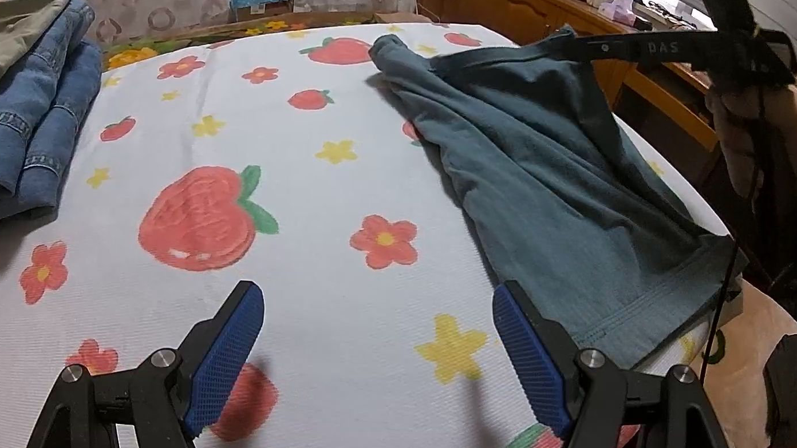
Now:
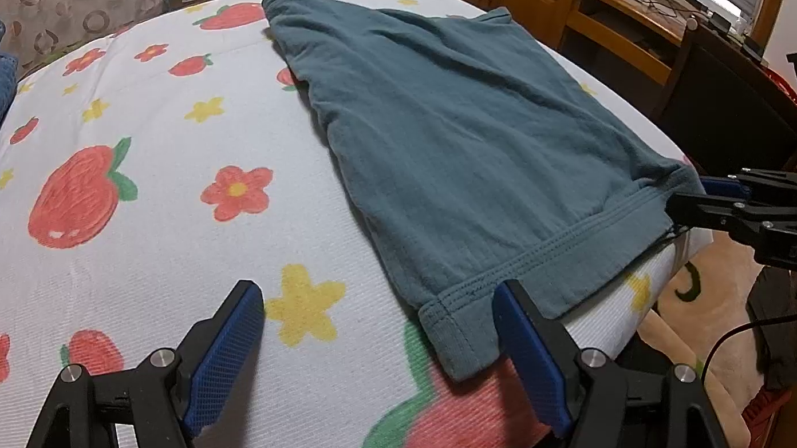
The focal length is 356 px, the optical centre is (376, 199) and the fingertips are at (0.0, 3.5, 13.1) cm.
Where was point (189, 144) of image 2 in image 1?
[327, 185]
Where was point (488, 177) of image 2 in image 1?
[588, 250]
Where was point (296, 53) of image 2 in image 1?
[419, 112]
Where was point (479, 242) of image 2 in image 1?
[585, 305]
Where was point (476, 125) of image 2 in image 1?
[582, 203]
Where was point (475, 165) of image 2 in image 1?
[579, 239]
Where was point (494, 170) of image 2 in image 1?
[596, 245]
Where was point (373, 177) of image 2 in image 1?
[509, 245]
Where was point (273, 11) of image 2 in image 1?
[391, 58]
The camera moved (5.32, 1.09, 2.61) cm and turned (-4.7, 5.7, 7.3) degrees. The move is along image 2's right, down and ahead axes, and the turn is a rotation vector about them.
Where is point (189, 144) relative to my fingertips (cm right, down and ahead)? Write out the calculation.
Same point in image 1: (327, 185)
Lens distortion: too large to triangulate
Estimated depth ≈ 17.6 cm
Right of the camera ≈ -10.4 cm
Down from the camera ≈ -3.1 cm
Offset = (right, down, depth) - fingertips = (-10.4, -3.1, 17.6) - (0.0, 3.5, 13.1) = (-10.4, -6.6, 4.5) cm
Is that point where the fingertips would close? no
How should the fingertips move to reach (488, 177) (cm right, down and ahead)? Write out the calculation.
Same point in image 1: (588, 250)
Lens distortion: too large to triangulate
Estimated depth ≈ 16.3 cm
Right of the camera ≈ 5.3 cm
Down from the camera ≈ -1.1 cm
Offset = (right, down, depth) - fingertips = (5.3, -1.1, 16.3) - (0.0, 3.5, 13.1) = (5.3, -4.6, 3.2) cm
Is that point where the fingertips would close? no
